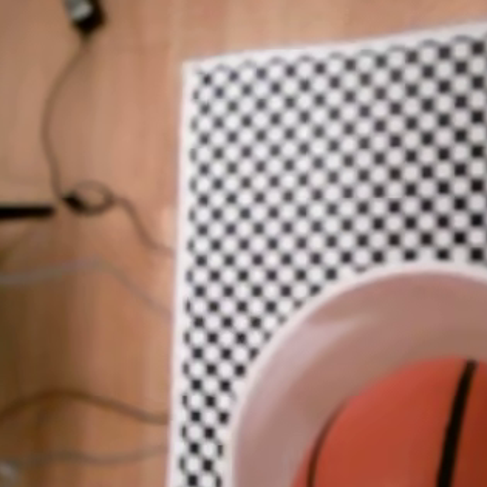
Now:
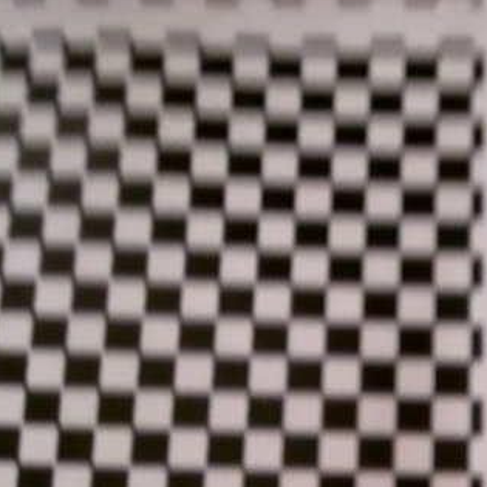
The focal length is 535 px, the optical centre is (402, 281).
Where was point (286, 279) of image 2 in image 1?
out of view
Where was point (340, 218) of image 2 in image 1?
out of view
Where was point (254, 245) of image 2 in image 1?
out of view
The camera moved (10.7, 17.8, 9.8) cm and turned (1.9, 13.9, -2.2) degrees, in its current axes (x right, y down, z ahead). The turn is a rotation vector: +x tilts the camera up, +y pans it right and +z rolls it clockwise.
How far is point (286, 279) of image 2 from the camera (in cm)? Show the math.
Match in image 1: out of view, so can't triangulate
Depth ≈ 10.5 cm
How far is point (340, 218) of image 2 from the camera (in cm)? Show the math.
Match in image 1: out of view, so can't triangulate
Depth ≈ 10.6 cm
